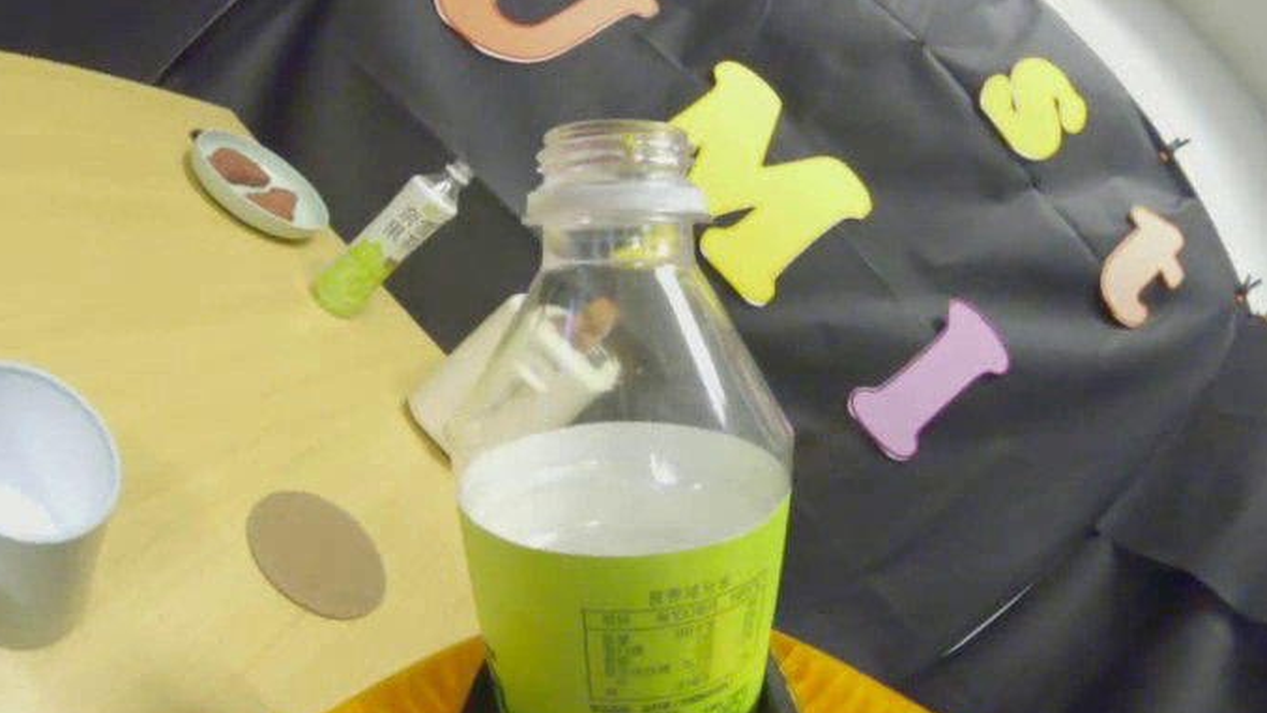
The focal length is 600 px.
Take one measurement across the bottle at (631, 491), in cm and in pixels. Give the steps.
Actual size ≈ 5.8 cm
Edge pixels: (462, 520), (791, 465)
Size in the image = √((791 - 462)² + (520 - 465)²) = 334 px
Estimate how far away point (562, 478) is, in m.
0.094
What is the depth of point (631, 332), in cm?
9.9
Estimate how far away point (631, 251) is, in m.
0.101
